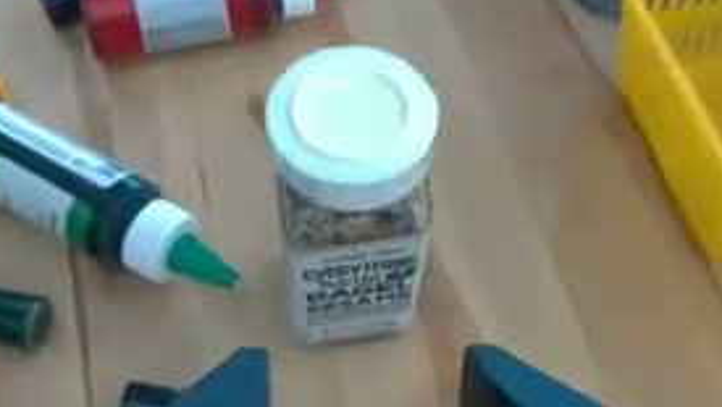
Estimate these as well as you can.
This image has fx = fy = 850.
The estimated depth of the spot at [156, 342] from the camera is 11.8 inches.
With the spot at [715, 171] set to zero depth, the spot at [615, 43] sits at 3.6 inches.
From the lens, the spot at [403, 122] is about 8.7 inches away.
